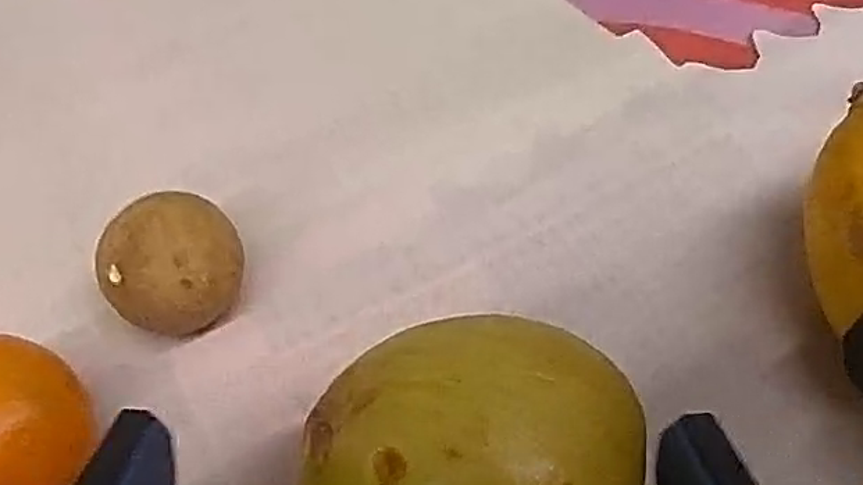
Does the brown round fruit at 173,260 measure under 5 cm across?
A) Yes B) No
A)
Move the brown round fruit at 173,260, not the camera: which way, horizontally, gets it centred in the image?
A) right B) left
A)
